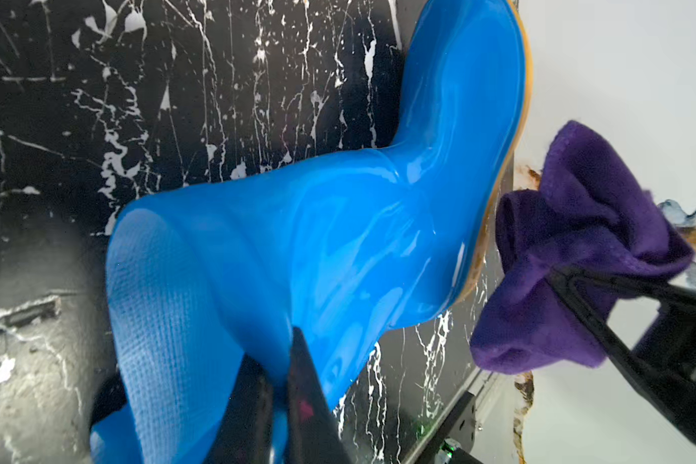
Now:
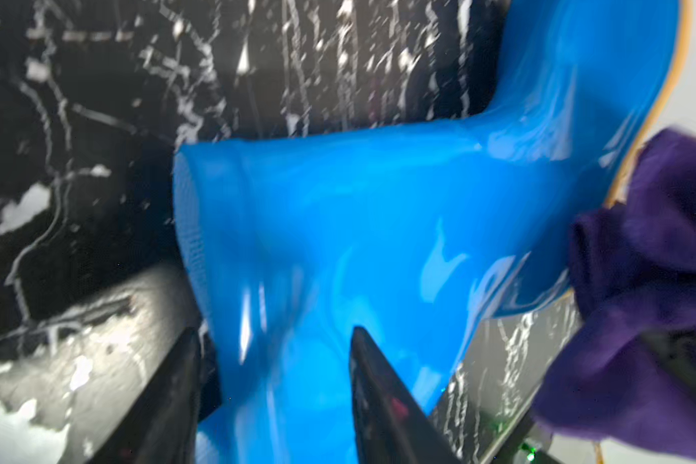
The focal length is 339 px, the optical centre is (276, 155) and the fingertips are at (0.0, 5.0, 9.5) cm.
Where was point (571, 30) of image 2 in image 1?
[451, 77]
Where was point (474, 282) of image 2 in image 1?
[386, 283]
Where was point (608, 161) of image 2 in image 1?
[485, 182]
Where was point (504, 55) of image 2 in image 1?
[403, 96]
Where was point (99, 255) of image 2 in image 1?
[26, 263]
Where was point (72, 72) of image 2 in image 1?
[9, 108]
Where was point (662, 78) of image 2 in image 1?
[517, 116]
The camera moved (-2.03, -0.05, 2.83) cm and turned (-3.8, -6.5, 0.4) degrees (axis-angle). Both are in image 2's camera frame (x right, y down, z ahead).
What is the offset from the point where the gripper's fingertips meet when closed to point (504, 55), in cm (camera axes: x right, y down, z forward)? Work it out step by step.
In image 1: (403, 96)
Lens distortion: small
With the camera's turn undone = (403, 96) rotated by (3.8, 6.5, -0.4) degrees = (451, 68)
Parallax in x = 451 - 504 = -53 px
Pixels from centre = 451 - 276 = 175 px
Depth = (focal length * move right - pixels from centre * move ahead) / parallax = (339 * (-2.03) - 175 * 2.83) / (-53) = (-688.17 - 495.25) / (-53) = -1183.42 / (-53) = 22.3 cm
Right of the camera ~ 15.1 cm
Down from the camera ~ -6.1 cm
Offset = (right, down, depth) - fingertips = (15.1, -6.1, 22.3) - (0.0, 5.0, 9.5) = (15.1, -11.1, 12.8) cm
Between the fingers? no
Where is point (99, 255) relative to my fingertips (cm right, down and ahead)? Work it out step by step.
In image 1: (26, 263)
Lens distortion: small, but non-square pixels can throw off triangulation
Estimated depth ~ 10.6 cm
Right of the camera = (x - centre x) * depth / focal length = (99 - 276) * 10.6 / 339 = -5.5 cm
Down from the camera = (y - centre y) * depth / focal length = (255 - 155) * 10.6 / 339 = 3.1 cm
Offset = (right, down, depth) - fingertips = (-5.5, 3.1, 10.6) - (0.0, 5.0, 9.5) = (-5.5, -1.9, 1.1) cm
Between the fingers? no
